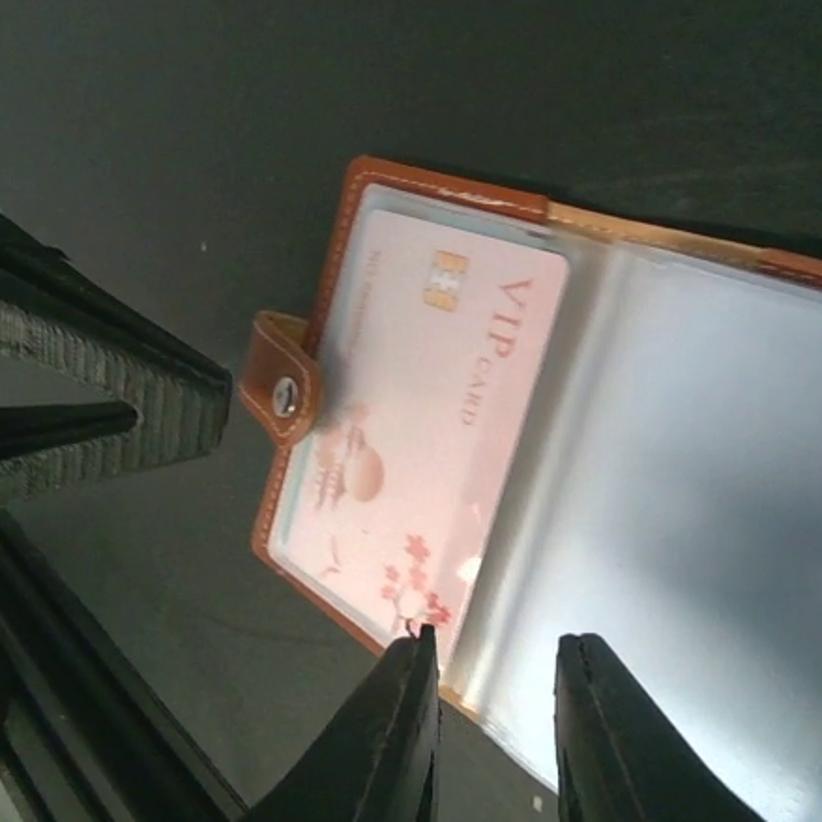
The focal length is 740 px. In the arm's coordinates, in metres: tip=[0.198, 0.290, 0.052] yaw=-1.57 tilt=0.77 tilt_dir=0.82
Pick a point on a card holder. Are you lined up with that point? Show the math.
Card holder: pixel (792, 472)
Where the gripper would land if it went straight down: (624, 618)
Gap right in the image ≈ 0.029 m
Gap up in the image ≈ 0.025 m
Image right, in the arm's axes = (cos(yaw), sin(yaw)) = (cos(-1.57), sin(-1.57)) = (0.001, -1.000)
Image up, in the arm's axes = (-sin(yaw), cos(yaw)) = (1.000, 0.001)
Move = gap right × image right + gap up × image up = 0.029 × (0.001, -1.000) + 0.025 × (1.000, 0.001) = (0.025, -0.029) m
New position = tip + move = (0.198, 0.290) + (0.025, -0.029) = (0.223, 0.261) m
Distance to move = √(0.025² + (-0.029)²) = 0.038 m
Lined up (within 0.02 m)? 0.038 ≥ 0.02, so no
